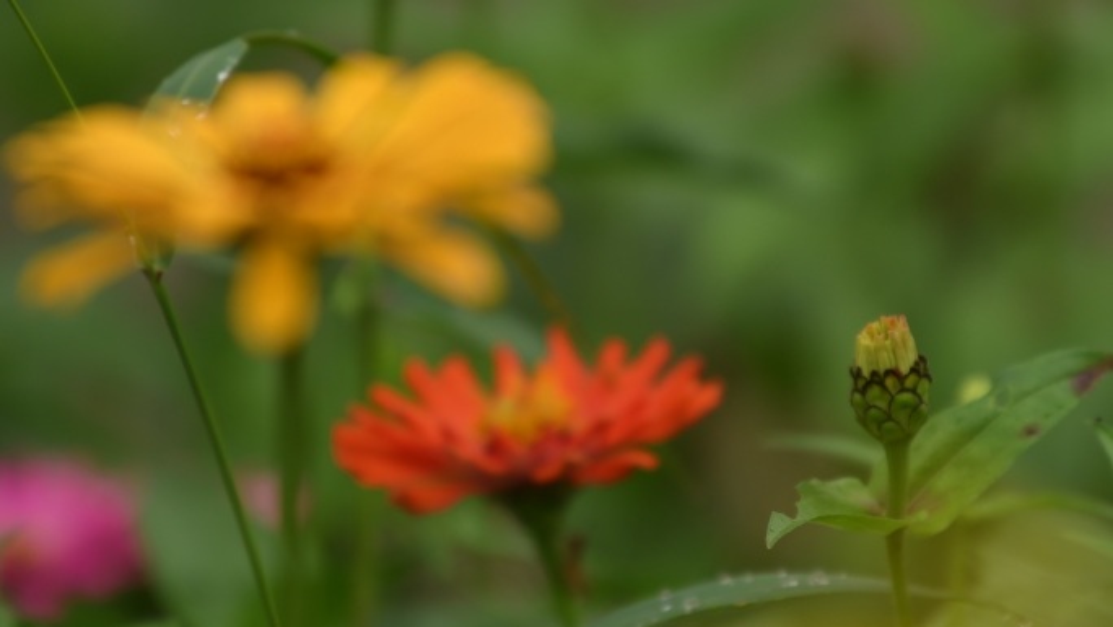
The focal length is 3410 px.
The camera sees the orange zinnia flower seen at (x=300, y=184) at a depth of 434mm.
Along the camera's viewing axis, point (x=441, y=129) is 444mm out.
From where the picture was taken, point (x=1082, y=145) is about 596mm away.
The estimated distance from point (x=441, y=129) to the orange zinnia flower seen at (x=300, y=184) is 22mm.
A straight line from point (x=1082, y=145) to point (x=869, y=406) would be 296mm long.
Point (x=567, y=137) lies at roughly 521mm from the camera.
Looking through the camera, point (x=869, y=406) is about 309mm away.
